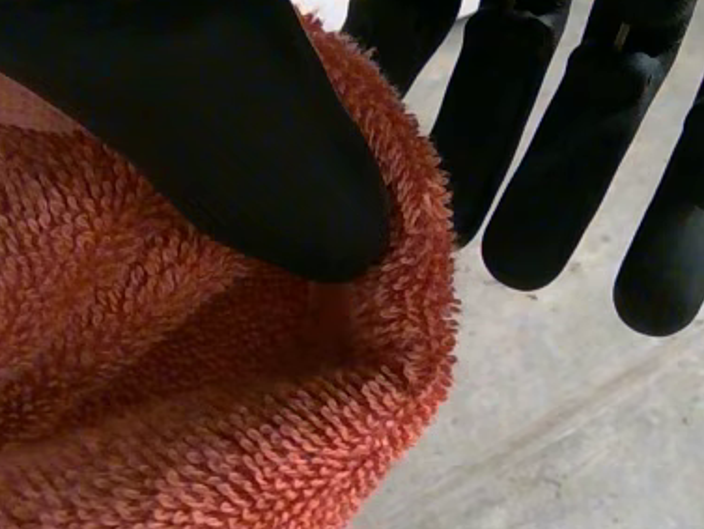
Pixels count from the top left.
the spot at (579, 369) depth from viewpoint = 72.5 cm.
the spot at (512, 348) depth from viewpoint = 74.7 cm.
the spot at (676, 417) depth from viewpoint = 68.4 cm.
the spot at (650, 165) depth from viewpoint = 87.0 cm.
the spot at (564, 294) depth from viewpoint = 77.9 cm.
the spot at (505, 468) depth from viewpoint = 67.5 cm.
